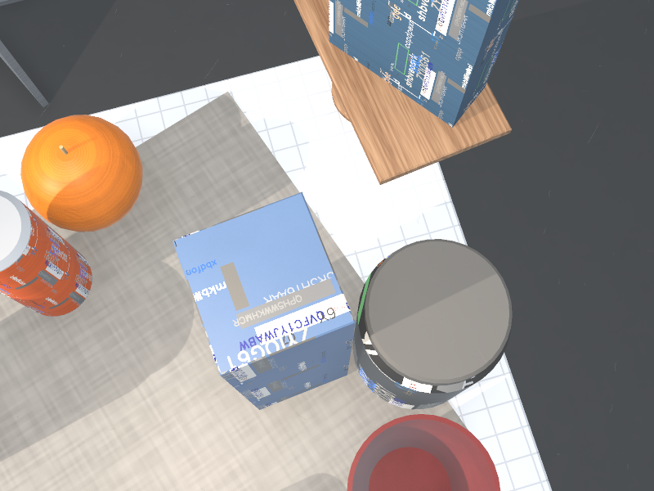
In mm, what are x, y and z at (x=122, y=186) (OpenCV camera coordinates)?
(-143, -41, 556)

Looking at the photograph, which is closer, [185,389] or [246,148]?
[185,389]

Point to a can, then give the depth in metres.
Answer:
[39,263], 0.493 metres

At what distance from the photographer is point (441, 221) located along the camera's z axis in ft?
1.999

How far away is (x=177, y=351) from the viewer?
22.89 inches

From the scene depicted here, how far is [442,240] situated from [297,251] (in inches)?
4.23

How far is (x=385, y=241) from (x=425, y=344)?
17.7 cm

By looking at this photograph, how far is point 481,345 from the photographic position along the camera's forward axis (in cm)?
43.8

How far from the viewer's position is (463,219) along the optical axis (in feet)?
5.150

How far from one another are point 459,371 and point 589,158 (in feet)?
4.194

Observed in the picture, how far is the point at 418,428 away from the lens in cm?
50.2

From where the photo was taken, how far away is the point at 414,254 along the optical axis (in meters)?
0.452

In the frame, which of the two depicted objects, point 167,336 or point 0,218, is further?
point 167,336

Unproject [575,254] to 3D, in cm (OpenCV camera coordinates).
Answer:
(48.1, 1.8, 154.9)

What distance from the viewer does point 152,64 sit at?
5.471ft

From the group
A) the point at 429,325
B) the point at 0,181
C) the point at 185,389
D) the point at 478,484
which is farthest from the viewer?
the point at 0,181

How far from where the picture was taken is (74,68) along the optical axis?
1666 mm

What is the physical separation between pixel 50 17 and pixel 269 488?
1.427 metres
